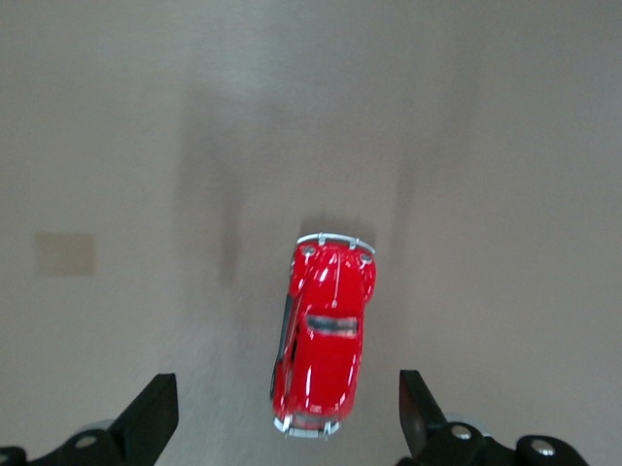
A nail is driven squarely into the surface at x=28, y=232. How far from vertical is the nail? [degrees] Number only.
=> 0
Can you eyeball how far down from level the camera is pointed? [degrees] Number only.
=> 81
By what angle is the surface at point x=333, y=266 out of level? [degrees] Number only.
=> 24
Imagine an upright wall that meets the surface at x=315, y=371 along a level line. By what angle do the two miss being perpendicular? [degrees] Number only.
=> 2
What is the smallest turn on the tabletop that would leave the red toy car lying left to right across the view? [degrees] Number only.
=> 80
